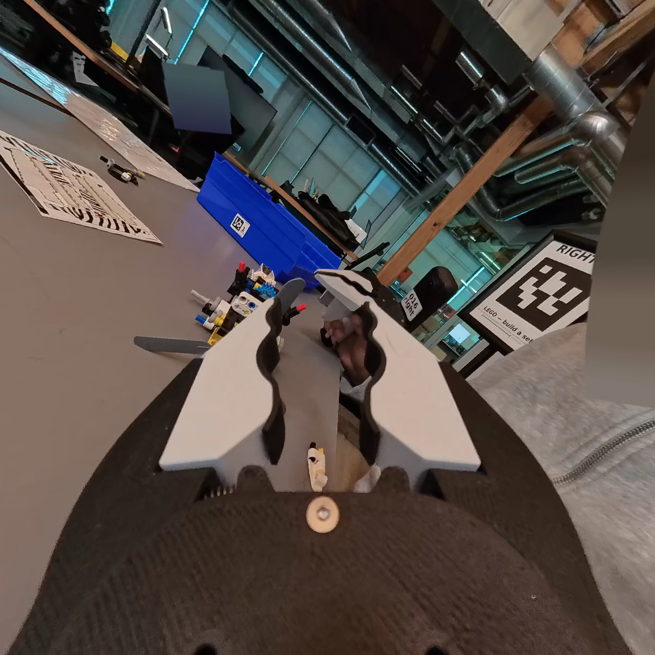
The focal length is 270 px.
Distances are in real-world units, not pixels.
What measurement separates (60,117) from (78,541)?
0.606 metres

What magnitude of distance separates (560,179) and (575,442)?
3816 mm

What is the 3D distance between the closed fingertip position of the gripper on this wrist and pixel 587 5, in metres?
3.867

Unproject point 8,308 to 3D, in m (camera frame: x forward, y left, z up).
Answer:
(0.140, 0.163, 0.009)

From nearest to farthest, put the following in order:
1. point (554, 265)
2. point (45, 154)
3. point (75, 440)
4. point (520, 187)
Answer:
point (75, 440), point (45, 154), point (554, 265), point (520, 187)

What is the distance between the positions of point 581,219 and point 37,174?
4146 mm

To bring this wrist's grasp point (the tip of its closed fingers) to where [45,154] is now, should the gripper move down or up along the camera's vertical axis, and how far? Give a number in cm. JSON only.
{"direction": "up", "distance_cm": 16.7}

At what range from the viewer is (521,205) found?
333.9cm

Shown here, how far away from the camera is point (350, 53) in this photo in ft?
12.737

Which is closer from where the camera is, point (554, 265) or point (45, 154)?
point (45, 154)

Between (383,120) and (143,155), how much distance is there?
539.2cm

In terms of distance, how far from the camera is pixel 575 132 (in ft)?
6.389

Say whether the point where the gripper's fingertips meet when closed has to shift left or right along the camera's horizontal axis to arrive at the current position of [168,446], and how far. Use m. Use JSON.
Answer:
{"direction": "left", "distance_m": 0.038}

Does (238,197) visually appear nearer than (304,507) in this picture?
No

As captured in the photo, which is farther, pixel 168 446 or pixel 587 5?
pixel 587 5

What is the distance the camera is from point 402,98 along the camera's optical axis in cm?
382.9

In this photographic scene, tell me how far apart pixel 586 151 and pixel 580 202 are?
105.4 centimetres

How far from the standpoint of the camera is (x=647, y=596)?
5.62 inches

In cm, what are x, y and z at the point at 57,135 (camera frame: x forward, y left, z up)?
(34.7, 34.2, 24.3)

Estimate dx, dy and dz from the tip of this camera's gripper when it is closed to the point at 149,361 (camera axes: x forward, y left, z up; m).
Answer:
(0.024, 0.114, -0.036)

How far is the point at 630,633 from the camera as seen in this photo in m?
0.138

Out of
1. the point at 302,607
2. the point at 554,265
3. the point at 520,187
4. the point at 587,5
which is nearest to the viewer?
the point at 302,607

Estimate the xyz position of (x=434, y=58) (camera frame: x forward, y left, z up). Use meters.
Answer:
(3.287, -1.275, 3.222)

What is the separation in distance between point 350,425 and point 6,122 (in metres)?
0.490

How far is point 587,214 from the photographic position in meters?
2.755

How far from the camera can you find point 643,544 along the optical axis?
0.515ft

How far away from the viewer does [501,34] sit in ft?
6.325
